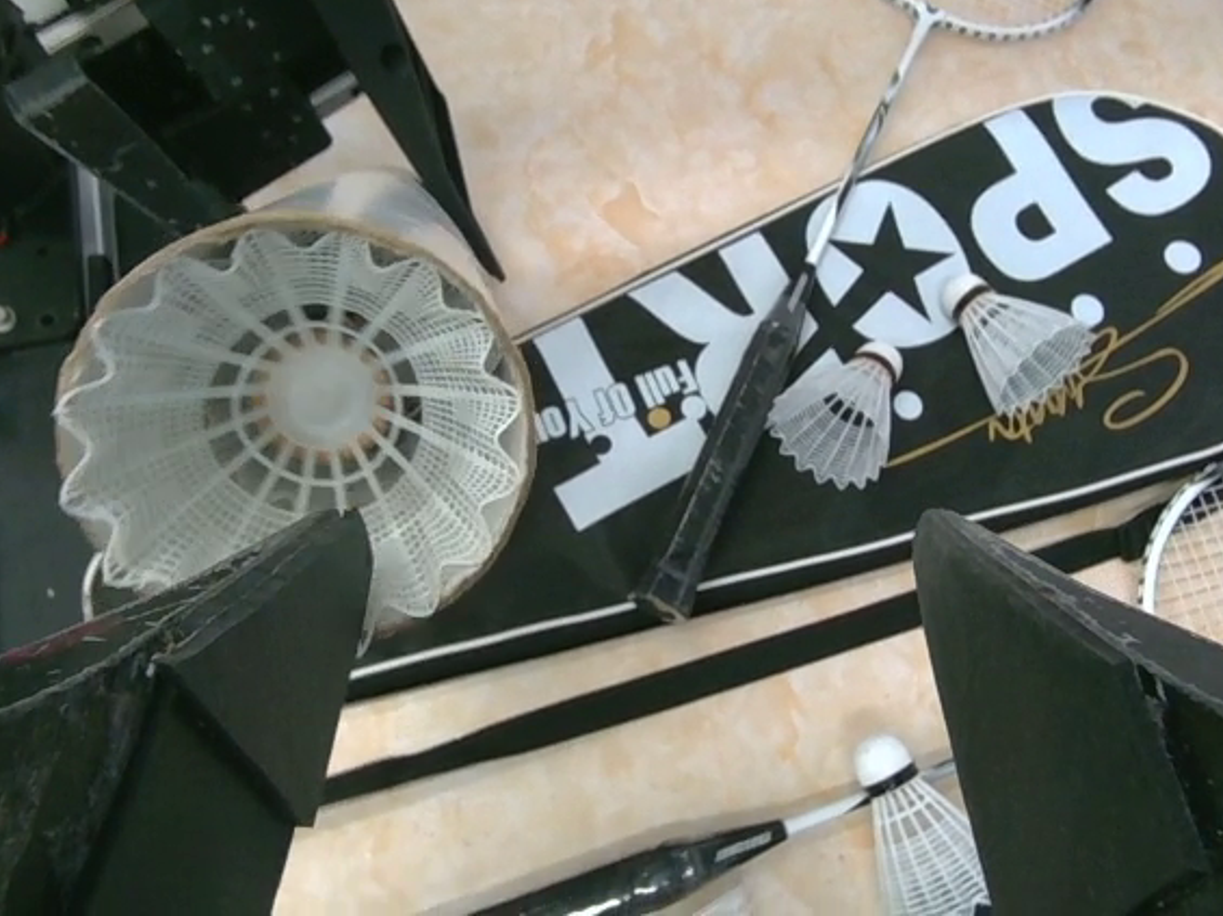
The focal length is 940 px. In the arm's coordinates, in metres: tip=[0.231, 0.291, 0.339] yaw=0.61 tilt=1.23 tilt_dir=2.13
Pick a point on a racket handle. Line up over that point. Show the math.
Racket handle: pixel (661, 596)
Spot straight below the gripper: (548, 682)
Offset right in the image ≈ 0.049 m
Offset up in the image ≈ 0.037 m
Image right, in the arm's axes = (cos(yaw), sin(yaw)) = (cos(0.61), sin(0.61)) = (0.820, 0.573)
Image up, in the arm's axes = (-sin(yaw), cos(yaw)) = (-0.573, 0.820)
Move = offset right * image right + offset up * image up = 0.049 * (0.820, 0.573) + 0.037 * (-0.573, 0.820) = (0.019, 0.058) m
New position = tip + move = (0.231, 0.291) + (0.019, 0.058) = (0.250, 0.349) m
Length of the move = sqrt(0.019^2 + 0.058^2) = 0.061 m
Already lined up (within 0.02 m)? 0.061 >= 0.02, so no
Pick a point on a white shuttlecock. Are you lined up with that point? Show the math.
White shuttlecock: pixel (1031, 341)
Spot straight below the gripper: (548, 682)
Offset right in the image ≈ 0.231 m
Offset up in the image ≈ 0.162 m
Image right, in the arm's axes = (cos(yaw), sin(yaw)) = (cos(0.61), sin(0.61)) = (0.820, 0.573)
Image up, in the arm's axes = (-sin(yaw), cos(yaw)) = (-0.573, 0.820)
Move = offset right * image right + offset up * image up = 0.231 * (0.820, 0.573) + 0.162 * (-0.573, 0.820) = (0.097, 0.265) m
New position = tip + move = (0.231, 0.291) + (0.097, 0.265) = (0.328, 0.556) m
Length of the move = sqrt(0.097^2 + 0.265^2) = 0.282 m
Lined up (within 0.02 m)? 0.282 >= 0.02, so no
